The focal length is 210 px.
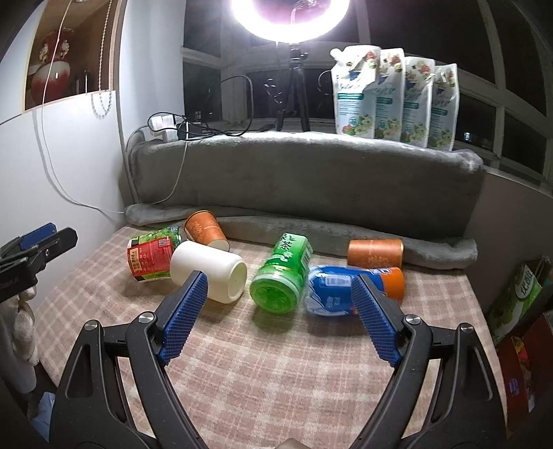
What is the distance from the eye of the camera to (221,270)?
0.836 ft

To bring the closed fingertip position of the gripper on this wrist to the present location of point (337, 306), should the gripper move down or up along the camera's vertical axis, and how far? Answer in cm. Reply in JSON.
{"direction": "down", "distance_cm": 6.5}

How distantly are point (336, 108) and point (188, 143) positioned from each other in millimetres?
337

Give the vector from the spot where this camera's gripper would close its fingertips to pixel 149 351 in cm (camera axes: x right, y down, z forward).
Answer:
(-4.4, 0.8, -7.8)

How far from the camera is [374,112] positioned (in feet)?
1.211

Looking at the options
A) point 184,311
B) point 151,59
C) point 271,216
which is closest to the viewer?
point 184,311

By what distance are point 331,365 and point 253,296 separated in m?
0.130

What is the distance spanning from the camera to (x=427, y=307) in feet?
0.777

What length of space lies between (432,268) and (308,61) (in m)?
1.042

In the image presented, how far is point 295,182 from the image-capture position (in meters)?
0.378

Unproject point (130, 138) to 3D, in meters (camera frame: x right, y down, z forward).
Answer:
(-0.434, -0.237, 0.486)

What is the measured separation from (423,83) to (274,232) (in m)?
0.454

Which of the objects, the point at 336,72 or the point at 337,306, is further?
the point at 336,72

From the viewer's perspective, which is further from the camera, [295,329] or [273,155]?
[273,155]

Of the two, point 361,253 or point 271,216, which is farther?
point 271,216

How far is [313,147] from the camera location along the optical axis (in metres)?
0.341

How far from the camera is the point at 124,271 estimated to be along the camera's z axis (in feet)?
1.047

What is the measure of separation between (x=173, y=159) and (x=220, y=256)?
29.8cm

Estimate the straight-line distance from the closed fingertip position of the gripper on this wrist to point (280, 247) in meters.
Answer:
0.175

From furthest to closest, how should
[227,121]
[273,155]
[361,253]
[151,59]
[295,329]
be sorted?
[227,121], [151,59], [273,155], [361,253], [295,329]

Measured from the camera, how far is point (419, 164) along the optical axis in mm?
291

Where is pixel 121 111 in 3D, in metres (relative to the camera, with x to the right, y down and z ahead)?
(-0.446, -0.308, 0.430)

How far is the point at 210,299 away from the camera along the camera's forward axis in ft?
0.933

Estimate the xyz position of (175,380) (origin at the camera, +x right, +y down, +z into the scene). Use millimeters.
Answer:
(-113, 180, 165)

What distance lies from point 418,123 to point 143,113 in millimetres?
751

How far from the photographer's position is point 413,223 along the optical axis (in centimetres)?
33.7

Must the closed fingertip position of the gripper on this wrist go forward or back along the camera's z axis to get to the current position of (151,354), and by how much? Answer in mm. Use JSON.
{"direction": "back", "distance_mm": 79}
